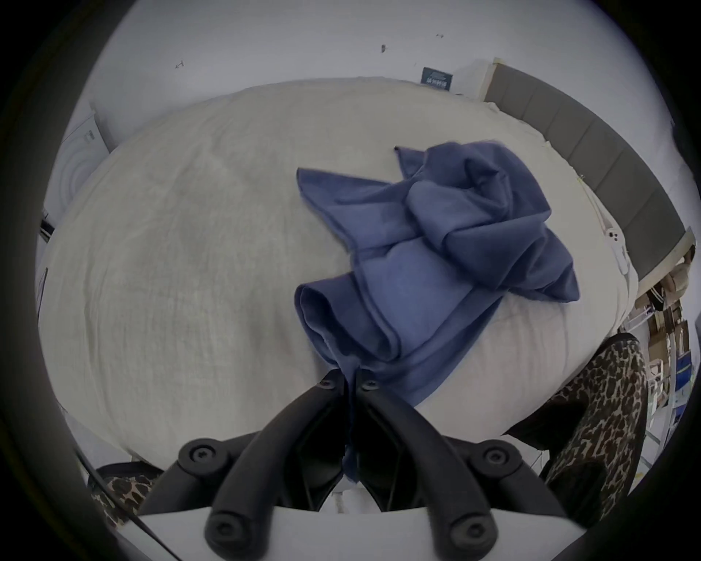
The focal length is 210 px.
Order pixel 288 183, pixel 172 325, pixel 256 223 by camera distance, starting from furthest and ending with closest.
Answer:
pixel 288 183 > pixel 256 223 > pixel 172 325

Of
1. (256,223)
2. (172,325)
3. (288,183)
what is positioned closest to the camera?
(172,325)

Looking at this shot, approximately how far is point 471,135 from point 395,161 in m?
0.277

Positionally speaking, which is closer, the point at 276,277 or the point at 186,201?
the point at 276,277

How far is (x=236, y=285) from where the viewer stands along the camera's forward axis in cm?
14.5

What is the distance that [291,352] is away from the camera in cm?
12.8

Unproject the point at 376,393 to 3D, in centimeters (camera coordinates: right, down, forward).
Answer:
(1.1, 4.8, 8.0)

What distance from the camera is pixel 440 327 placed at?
0.140m

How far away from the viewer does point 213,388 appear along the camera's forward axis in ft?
0.362

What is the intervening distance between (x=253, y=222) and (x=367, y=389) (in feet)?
0.548

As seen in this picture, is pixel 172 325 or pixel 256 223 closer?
pixel 172 325

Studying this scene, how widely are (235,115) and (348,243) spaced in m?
0.438

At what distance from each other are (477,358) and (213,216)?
0.276 metres

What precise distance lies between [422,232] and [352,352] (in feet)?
0.383

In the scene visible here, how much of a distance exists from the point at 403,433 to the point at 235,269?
0.158 m

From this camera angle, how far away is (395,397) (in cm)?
7.8

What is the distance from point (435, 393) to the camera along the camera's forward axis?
0.126 metres

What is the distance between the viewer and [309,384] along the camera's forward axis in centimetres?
12.1

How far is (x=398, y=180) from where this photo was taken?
0.215 metres

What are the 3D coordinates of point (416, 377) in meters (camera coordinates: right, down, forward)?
(0.045, 0.066, 0.128)

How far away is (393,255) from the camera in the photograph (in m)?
0.156

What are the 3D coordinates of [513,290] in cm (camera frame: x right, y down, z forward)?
(16.0, 0.9, 16.4)

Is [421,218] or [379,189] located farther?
[379,189]
